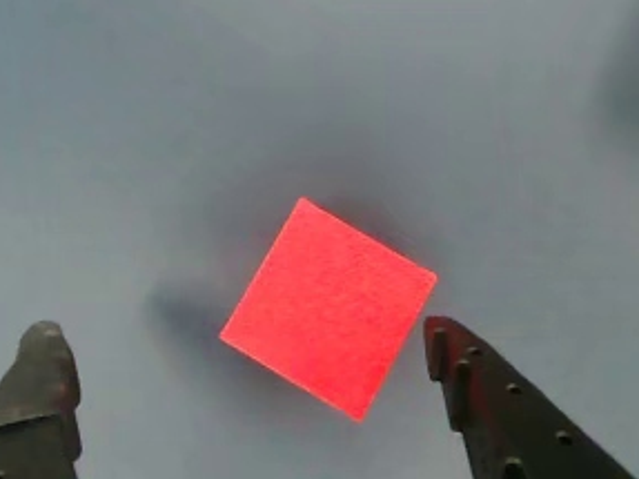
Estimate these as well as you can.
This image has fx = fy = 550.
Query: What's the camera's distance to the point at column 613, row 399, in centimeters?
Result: It's about 17.0 cm away.
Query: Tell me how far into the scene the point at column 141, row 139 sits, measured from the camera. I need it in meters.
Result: I'd estimate 0.164 m.
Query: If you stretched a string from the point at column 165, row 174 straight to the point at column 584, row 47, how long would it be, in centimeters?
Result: They're about 14.0 cm apart.
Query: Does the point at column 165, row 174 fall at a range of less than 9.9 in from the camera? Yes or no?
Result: yes
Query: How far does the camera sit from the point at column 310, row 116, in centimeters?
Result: Its depth is about 16.7 cm.
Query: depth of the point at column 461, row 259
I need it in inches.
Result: About 6.6 in.
